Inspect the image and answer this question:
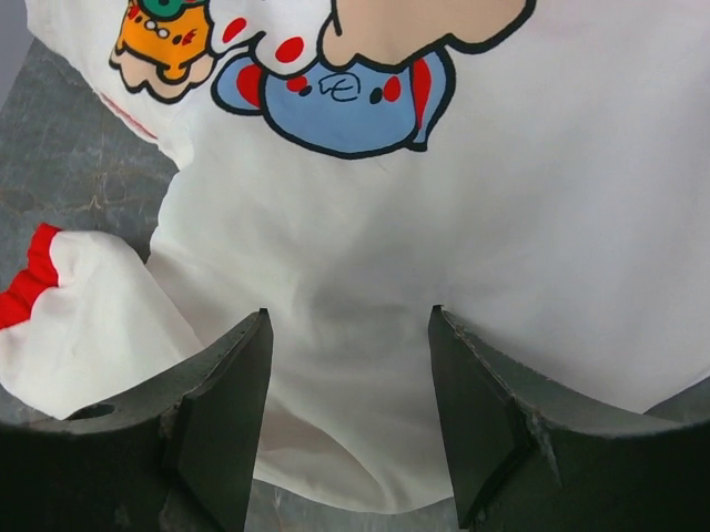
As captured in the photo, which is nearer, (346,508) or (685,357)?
(685,357)

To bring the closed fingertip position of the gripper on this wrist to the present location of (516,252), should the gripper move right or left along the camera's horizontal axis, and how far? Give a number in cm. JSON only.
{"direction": "right", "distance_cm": 4.7}

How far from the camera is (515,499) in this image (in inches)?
2.90

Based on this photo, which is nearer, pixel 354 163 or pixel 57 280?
pixel 354 163

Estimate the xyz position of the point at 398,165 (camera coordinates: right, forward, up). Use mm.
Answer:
(14, 157, 33)

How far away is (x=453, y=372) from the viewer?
0.388 feet

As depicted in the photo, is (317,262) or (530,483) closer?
(530,483)

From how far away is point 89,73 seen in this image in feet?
0.82

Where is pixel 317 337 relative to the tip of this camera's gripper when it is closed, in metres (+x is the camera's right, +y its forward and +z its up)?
(-0.011, 0.008, -0.006)

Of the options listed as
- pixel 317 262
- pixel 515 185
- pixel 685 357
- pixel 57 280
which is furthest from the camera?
pixel 57 280

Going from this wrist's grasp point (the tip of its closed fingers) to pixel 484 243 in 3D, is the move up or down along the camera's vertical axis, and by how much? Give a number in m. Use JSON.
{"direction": "up", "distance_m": 0.024}

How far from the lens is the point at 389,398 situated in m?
0.15

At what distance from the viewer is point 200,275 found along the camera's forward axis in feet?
0.62

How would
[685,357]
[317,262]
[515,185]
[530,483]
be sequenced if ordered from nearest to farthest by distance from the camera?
[530,483], [685,357], [515,185], [317,262]

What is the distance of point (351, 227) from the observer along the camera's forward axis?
0.526ft

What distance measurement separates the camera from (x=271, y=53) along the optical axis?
0.19 m

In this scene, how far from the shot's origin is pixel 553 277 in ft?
0.42

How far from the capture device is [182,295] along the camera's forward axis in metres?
0.19

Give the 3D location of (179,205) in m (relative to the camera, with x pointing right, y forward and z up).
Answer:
(-0.072, 0.196, 0.025)

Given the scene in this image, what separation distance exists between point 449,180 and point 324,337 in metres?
0.06

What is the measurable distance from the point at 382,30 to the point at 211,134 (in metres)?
0.08

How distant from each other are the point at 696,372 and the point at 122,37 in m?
0.27

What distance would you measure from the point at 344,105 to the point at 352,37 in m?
0.03

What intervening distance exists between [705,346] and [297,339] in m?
0.11

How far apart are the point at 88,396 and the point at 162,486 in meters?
0.17

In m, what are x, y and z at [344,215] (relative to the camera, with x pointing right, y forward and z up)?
(-0.004, 0.162, 0.017)

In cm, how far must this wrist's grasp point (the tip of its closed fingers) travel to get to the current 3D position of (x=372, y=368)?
1.6
